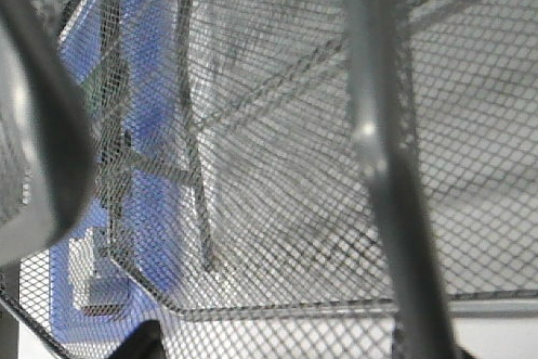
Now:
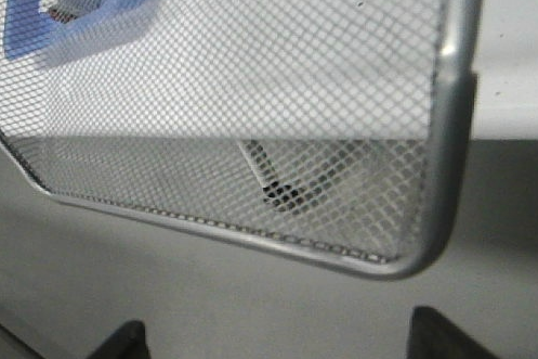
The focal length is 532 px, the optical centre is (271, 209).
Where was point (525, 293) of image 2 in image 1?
out of view
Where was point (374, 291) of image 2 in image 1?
out of view
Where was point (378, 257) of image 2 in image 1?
moved
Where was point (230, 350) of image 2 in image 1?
out of view
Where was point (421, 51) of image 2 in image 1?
out of view
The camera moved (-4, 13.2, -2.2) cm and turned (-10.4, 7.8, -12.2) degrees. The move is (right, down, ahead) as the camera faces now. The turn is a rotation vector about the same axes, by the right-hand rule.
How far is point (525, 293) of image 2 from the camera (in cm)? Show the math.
In image 1: out of view, so can't triangulate
Estimated depth ≈ 92.5 cm
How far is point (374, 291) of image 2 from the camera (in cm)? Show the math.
In image 1: out of view, so can't triangulate
Estimated depth ≈ 115.1 cm
